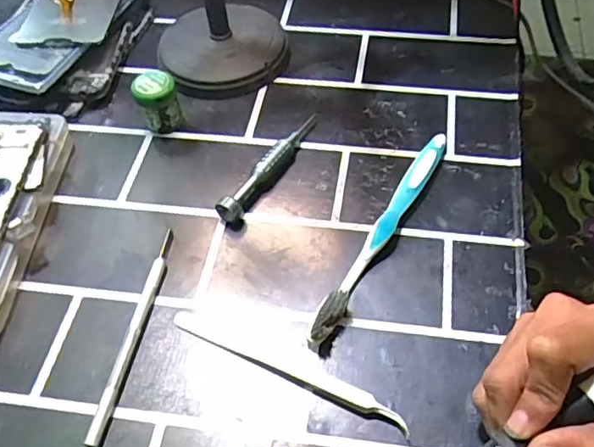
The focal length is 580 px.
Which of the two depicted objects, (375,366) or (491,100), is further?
(491,100)

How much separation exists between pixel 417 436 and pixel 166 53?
0.35 metres

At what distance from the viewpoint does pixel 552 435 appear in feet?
0.77

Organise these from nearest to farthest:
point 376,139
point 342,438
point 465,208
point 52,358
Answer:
1. point 342,438
2. point 52,358
3. point 465,208
4. point 376,139

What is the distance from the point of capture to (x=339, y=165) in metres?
0.41

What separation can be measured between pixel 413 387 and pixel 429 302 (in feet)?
0.18

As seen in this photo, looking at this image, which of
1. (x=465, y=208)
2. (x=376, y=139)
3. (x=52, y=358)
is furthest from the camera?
(x=376, y=139)

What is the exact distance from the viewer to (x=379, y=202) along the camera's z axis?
1.294ft

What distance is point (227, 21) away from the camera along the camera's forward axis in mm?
481

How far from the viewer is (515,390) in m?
0.26

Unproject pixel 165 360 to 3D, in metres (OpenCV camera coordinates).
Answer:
(-0.076, 0.079, 0.335)

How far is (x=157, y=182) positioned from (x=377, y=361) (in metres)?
0.20

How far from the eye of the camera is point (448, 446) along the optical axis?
293 millimetres

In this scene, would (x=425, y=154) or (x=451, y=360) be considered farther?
(x=425, y=154)

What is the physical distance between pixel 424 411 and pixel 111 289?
0.668ft

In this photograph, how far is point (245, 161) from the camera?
42.5 centimetres

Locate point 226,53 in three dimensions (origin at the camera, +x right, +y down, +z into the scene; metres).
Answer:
(-0.056, -0.136, 0.470)

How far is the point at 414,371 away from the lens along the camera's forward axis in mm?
320

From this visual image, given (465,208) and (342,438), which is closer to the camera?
(342,438)

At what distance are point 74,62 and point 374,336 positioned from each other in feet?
1.04

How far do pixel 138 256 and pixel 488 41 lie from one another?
33.8 cm

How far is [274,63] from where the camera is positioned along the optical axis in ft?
1.54

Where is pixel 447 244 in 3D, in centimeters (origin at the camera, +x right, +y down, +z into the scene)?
(9.8, 1.4, 37.1)
